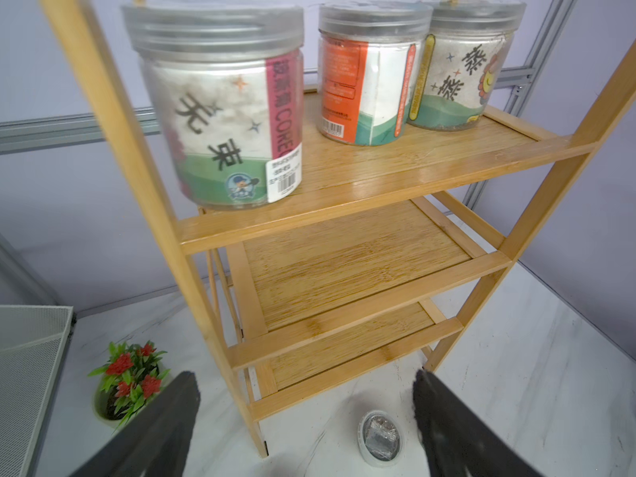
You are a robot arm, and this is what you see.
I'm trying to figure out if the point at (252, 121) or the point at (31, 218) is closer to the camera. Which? point at (252, 121)
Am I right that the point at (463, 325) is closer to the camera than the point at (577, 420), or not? yep
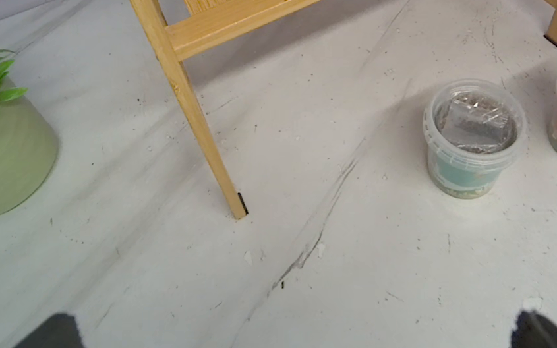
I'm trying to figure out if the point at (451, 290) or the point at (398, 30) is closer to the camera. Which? point at (451, 290)
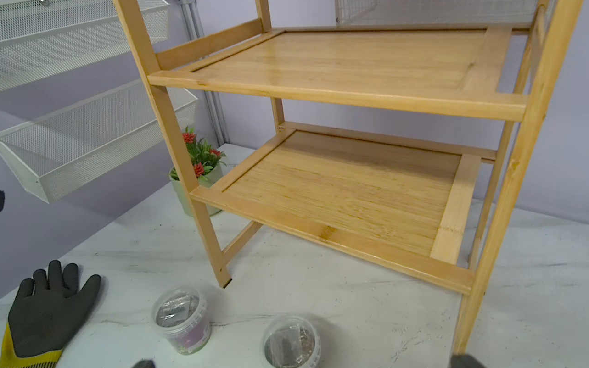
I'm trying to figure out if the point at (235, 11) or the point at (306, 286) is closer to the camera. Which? point at (306, 286)
